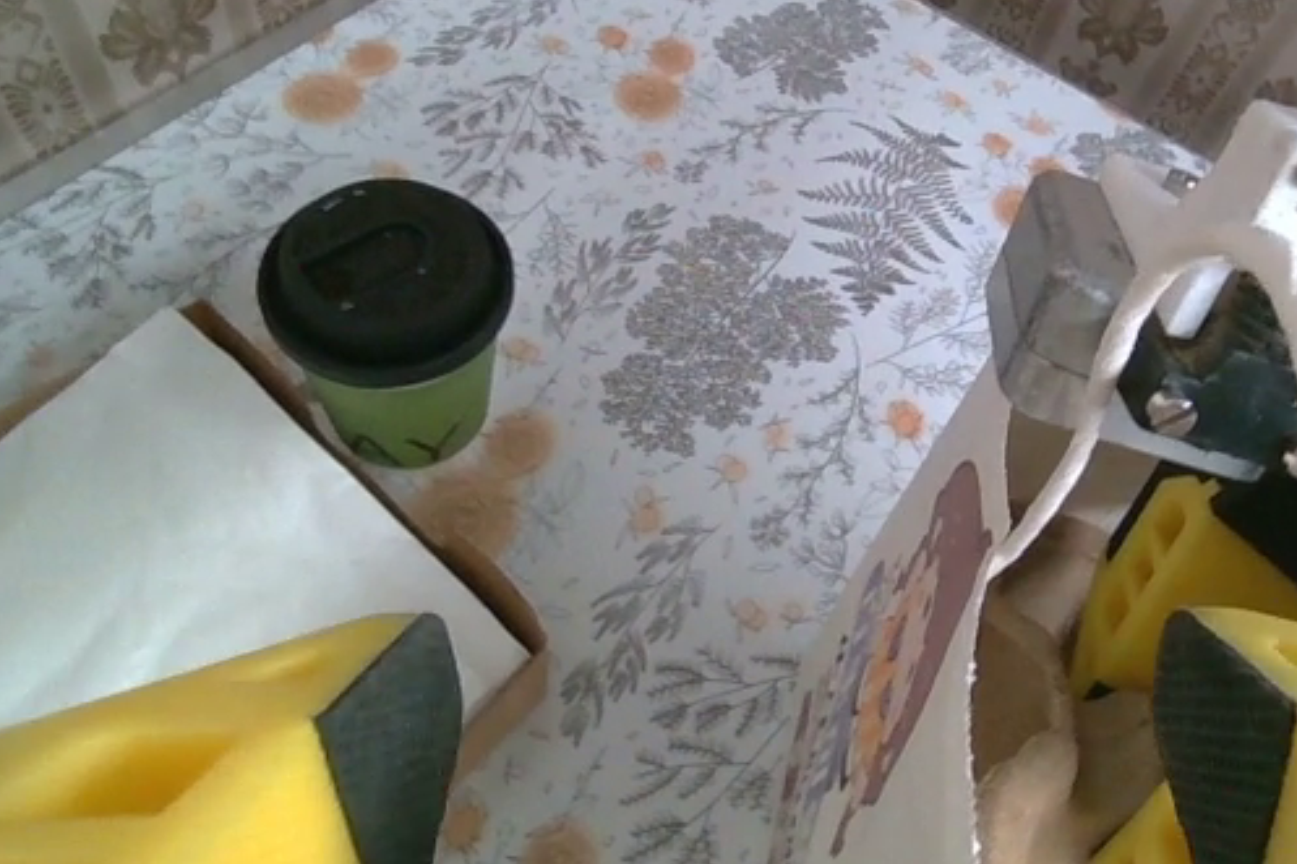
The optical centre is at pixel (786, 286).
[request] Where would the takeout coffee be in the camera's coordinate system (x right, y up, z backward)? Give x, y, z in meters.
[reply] (-0.138, -0.010, -0.348)
